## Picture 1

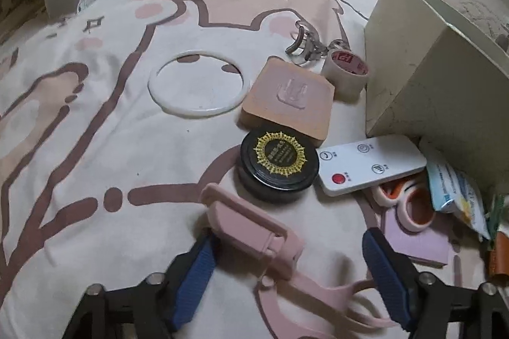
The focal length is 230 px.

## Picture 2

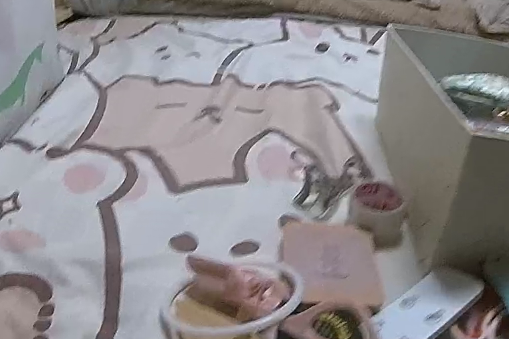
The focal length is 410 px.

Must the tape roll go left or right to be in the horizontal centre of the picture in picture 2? left
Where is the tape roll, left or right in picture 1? right
